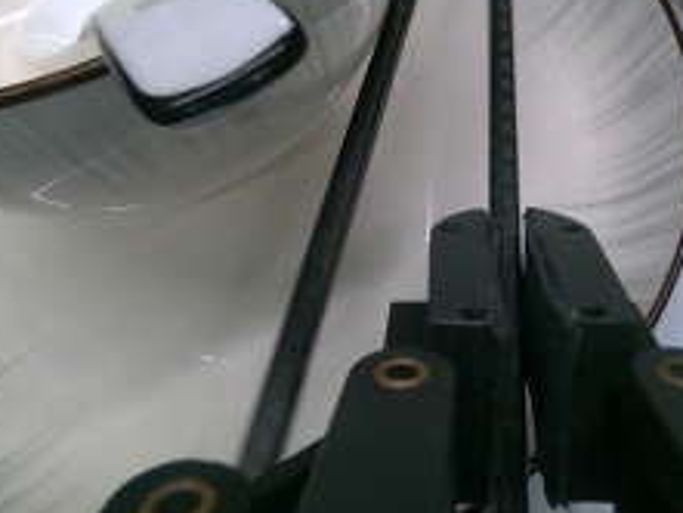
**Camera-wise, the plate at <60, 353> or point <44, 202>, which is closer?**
point <44, 202>

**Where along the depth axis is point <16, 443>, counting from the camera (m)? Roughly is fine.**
0.14 m

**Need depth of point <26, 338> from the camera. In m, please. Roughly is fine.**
0.15 m

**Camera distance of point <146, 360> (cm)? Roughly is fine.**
15 cm

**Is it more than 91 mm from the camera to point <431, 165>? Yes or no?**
yes

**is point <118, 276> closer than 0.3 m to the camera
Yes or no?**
yes

